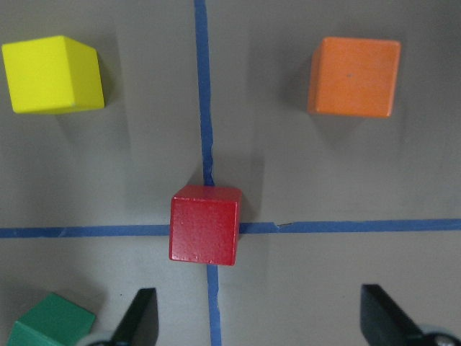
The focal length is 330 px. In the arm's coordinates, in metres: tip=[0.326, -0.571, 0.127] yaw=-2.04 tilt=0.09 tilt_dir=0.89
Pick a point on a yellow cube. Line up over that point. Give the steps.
Yellow cube: pixel (53, 77)
Where the gripper would land: (260, 228)
Gap right in the image ~ -0.143 m
Gap up in the image ~ 0.123 m
Image right, in the arm's axes = (cos(yaw), sin(yaw)) = (cos(-2.04), sin(-2.04)) = (-0.452, -0.892)
Image up, in the arm's axes = (-sin(yaw), cos(yaw)) = (0.892, -0.452)
Move = gap right * image right + gap up * image up = -0.143 * (-0.452, -0.892) + 0.123 * (0.892, -0.452) = (0.174, 0.072) m
New position = tip + move = (0.326, -0.571) + (0.174, 0.072) = (0.500, -0.499) m
Distance to move = sqrt(0.174**2 + 0.072**2) = 0.188 m
Lined up before the move (within 0.02 m)? 0.188 >= 0.02, so no
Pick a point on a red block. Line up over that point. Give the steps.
Red block: pixel (205, 212)
Where the gripper would land: (260, 228)
Gap right in the image ~ -0.037 m
Gap up in the image ~ 0.025 m
Image right, in the arm's axes = (cos(yaw), sin(yaw)) = (cos(-2.04), sin(-2.04)) = (-0.452, -0.892)
Image up, in the arm's axes = (-sin(yaw), cos(yaw)) = (0.892, -0.452)
Move = gap right * image right + gap up * image up = -0.037 * (-0.452, -0.892) + 0.025 * (0.892, -0.452) = (0.039, 0.022) m
New position = tip + move = (0.326, -0.571) + (0.039, 0.022) = (0.365, -0.549) m
Distance to move = sqrt(0.039**2 + 0.022**2) = 0.045 m
Lined up before the move (within 0.02 m)? 0.045 >= 0.02, so no
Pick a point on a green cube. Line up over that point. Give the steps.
Green cube: pixel (55, 322)
Where the gripper would land: (260, 228)
Gap right in the image ~ -0.179 m
Gap up in the image ~ -0.078 m
Image right, in the arm's axes = (cos(yaw), sin(yaw)) = (cos(-2.04), sin(-2.04)) = (-0.452, -0.892)
Image up, in the arm's axes = (-sin(yaw), cos(yaw)) = (0.892, -0.452)
Move = gap right * image right + gap up * image up = -0.179 * (-0.452, -0.892) + (-0.078) * (0.892, -0.452) = (0.011, 0.195) m
New position = tip + move = (0.326, -0.571) + (0.011, 0.195) = (0.337, -0.376) m
Distance to move = sqrt(0.011**2 + 0.195**2) = 0.195 m
Lined up before the move (within 0.02 m)? 0.195 >= 0.02, so no
